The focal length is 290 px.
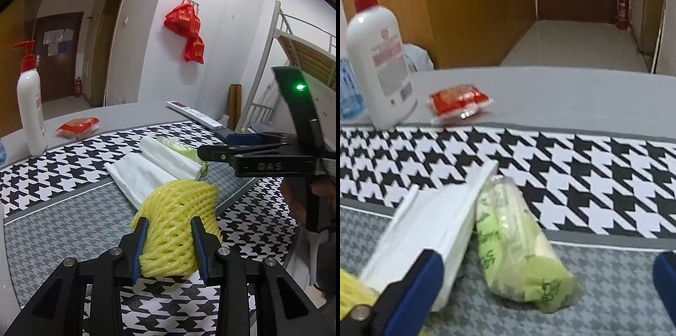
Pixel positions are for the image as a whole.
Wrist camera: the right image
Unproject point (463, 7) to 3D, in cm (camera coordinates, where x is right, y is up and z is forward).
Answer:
(-30.3, 98.9, 155.4)

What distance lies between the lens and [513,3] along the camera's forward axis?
245.8cm

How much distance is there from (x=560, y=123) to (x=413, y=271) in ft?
0.777

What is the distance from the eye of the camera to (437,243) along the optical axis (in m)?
0.162

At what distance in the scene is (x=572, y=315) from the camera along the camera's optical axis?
151 mm

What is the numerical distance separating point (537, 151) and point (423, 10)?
1.309 meters

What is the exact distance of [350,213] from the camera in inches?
9.38

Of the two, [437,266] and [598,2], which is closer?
[437,266]

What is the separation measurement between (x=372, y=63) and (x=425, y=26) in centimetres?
120.3

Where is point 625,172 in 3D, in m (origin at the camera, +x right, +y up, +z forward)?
(0.101, -0.004, 0.232)

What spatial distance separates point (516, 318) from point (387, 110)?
10.82 inches

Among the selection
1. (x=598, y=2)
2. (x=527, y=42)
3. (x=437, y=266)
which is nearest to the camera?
(x=437, y=266)

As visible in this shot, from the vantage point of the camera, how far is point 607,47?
2509 mm

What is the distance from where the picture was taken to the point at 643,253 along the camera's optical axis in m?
0.173

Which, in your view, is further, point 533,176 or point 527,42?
point 527,42

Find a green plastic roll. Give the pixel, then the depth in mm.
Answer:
(521, 253), 149 mm

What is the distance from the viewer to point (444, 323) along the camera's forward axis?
157 mm

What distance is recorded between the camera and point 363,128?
0.352 meters
